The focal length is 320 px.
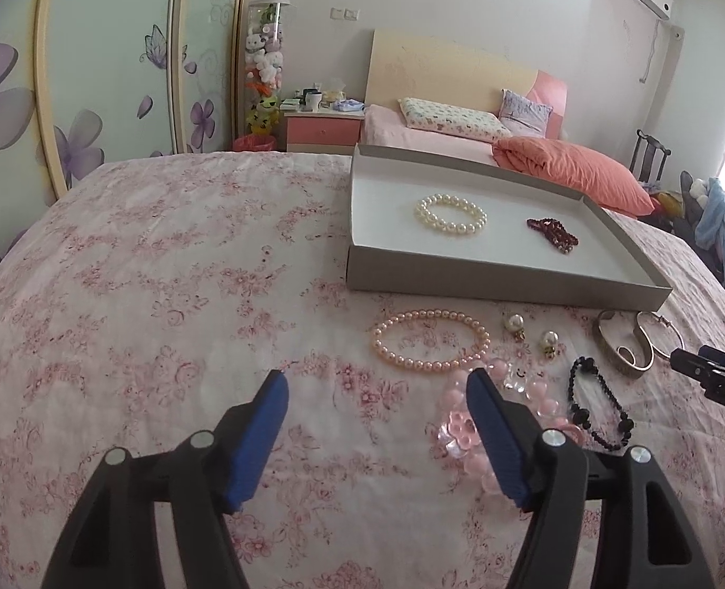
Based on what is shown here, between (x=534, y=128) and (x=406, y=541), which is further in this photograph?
(x=534, y=128)

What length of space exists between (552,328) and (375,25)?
217.2 cm

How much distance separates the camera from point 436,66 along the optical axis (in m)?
1.667

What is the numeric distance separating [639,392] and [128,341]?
0.352 metres

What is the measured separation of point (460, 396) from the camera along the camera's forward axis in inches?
5.97

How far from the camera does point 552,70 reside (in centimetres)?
166.0

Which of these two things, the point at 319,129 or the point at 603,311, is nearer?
the point at 603,311

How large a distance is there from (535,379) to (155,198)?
374 millimetres

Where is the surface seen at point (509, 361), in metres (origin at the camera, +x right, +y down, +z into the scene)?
(0.091, 0.042, 0.183)

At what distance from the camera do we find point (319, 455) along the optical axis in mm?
132

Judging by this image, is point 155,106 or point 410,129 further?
point 410,129

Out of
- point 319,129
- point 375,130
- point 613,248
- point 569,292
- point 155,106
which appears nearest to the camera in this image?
point 569,292

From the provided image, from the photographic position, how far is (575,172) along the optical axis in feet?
3.276

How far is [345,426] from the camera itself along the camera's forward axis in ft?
0.474

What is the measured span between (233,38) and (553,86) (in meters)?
2.222

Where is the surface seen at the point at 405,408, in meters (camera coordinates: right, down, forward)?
(0.021, 0.057, 0.155)

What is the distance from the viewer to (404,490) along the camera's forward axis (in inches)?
4.86

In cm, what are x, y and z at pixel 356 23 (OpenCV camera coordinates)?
(-6.3, -170.2, 150.9)

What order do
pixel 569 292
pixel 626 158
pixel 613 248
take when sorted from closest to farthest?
pixel 569 292 < pixel 613 248 < pixel 626 158

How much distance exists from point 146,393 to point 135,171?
1.129 ft

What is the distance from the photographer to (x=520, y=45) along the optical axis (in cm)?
155.6

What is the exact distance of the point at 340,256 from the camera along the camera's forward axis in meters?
0.237

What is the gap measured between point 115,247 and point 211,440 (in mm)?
242
